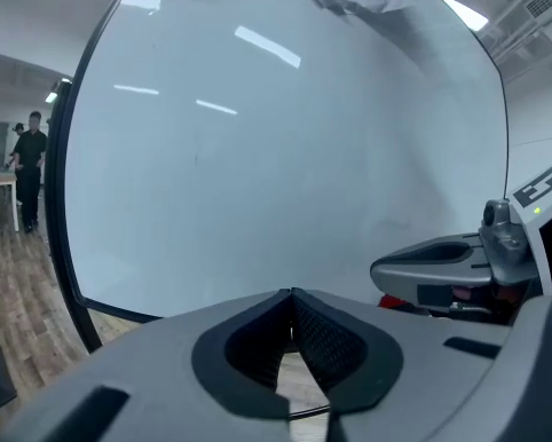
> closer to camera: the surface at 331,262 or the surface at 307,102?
the surface at 307,102
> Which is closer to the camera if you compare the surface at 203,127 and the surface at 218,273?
the surface at 203,127
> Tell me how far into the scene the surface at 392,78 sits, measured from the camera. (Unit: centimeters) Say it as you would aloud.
eighteen centimetres
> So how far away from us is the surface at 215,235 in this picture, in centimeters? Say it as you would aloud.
twenty centimetres
